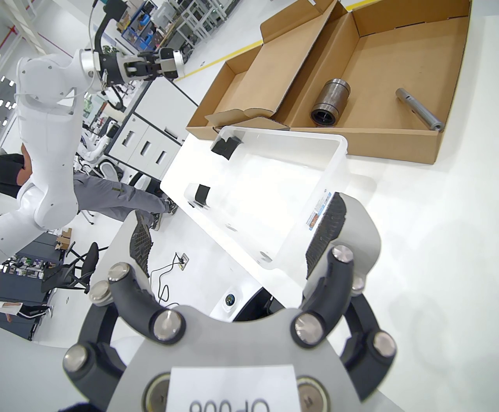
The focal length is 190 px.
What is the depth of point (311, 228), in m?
0.248
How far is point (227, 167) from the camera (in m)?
0.542
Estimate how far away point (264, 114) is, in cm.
34.0
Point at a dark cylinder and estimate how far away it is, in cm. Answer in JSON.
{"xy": [331, 102], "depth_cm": 33.7}
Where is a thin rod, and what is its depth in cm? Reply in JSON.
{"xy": [419, 108], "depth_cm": 23.6}
